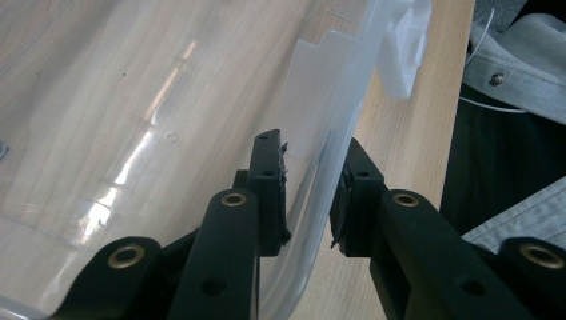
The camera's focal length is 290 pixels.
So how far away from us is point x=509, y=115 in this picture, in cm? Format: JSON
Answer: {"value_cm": 21.2}
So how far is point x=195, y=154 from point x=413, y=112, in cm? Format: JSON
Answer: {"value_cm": 15.0}
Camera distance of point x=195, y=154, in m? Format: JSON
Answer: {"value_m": 0.170}
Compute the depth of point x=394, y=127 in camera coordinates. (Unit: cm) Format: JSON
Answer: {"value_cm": 19.8}
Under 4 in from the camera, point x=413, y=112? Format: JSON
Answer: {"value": false}
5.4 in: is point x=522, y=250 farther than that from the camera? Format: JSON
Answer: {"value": false}
